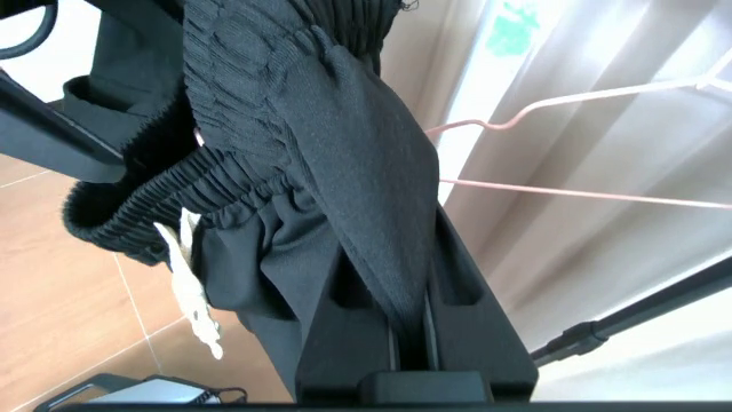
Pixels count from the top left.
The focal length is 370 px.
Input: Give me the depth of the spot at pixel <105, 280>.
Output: 118.9 cm
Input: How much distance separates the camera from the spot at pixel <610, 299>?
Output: 60.2 cm
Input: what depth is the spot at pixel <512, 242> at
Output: 74.0 cm
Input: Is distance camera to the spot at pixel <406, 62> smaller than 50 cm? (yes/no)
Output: no
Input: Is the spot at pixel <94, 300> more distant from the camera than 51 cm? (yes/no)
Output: yes
